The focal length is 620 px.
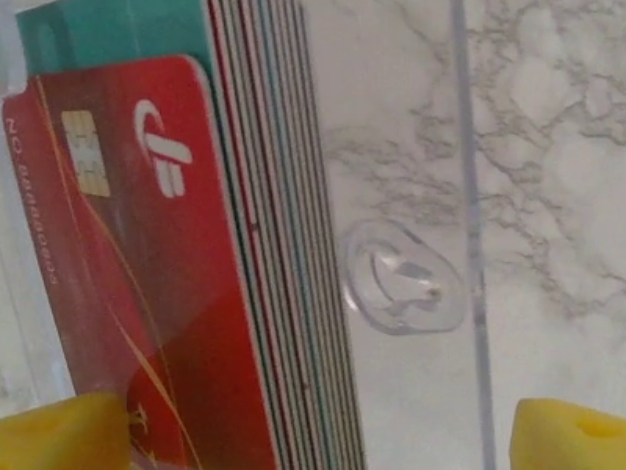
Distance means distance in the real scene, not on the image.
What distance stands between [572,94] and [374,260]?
0.360ft

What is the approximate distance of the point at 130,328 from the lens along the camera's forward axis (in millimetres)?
87

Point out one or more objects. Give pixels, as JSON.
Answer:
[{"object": "clear plastic card holder", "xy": [465, 122]}]

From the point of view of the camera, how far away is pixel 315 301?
7.4cm

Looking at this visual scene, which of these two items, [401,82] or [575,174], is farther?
[575,174]

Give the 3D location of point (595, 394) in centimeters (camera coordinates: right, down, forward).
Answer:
(13.0, 7.3, 28.6)

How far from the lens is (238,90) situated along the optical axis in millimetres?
62

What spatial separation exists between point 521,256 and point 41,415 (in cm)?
19.5

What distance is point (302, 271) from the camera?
0.07 m

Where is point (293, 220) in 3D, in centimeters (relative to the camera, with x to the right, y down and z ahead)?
(-0.2, -0.2, 7.0)

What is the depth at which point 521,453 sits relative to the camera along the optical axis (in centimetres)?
9.1

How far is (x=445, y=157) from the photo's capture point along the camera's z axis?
208 mm

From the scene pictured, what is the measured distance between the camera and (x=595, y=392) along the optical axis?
0.29 metres

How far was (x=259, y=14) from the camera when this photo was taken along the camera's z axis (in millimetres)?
62

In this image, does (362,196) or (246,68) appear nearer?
(246,68)

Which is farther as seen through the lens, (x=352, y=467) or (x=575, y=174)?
(x=575, y=174)

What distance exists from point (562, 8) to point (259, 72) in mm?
202

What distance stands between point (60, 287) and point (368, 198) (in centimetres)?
11.1
